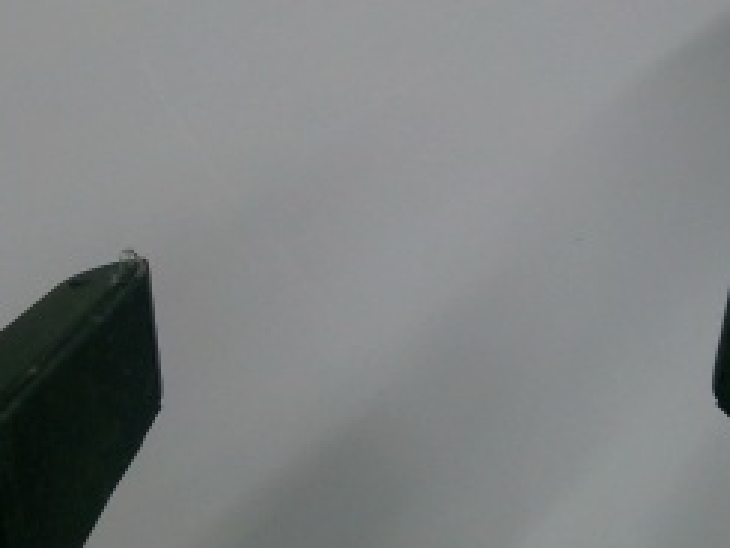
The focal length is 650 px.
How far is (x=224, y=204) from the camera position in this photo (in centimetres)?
19.5

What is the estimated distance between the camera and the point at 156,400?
9.4 centimetres

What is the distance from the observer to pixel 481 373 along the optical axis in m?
0.163

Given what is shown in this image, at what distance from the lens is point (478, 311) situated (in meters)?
0.174

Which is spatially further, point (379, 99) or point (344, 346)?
point (379, 99)

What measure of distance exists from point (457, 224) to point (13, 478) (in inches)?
5.79

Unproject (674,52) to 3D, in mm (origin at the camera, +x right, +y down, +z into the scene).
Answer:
(119, -86, 245)

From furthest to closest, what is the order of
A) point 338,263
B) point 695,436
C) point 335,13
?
point 335,13, point 338,263, point 695,436

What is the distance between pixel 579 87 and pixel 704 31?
7.0 cm

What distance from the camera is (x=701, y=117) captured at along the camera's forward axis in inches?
8.74

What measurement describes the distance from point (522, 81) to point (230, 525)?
0.579 ft

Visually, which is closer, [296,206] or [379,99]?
[296,206]

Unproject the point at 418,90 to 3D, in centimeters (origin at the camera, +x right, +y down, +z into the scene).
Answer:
(1.9, -6.5, 22.8)

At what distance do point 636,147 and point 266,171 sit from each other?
122 mm

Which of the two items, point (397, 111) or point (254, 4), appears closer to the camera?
point (397, 111)

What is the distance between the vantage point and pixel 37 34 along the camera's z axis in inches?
9.54

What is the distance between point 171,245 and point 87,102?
2.89 inches

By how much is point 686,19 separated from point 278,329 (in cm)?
21.4

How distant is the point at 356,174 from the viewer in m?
0.203

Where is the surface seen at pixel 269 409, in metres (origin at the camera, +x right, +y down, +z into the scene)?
(-0.023, 0.032, 0.157)

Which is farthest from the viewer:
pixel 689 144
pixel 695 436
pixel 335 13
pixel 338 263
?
pixel 335 13

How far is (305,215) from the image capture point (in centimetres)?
19.3

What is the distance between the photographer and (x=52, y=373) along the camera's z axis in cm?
6.9
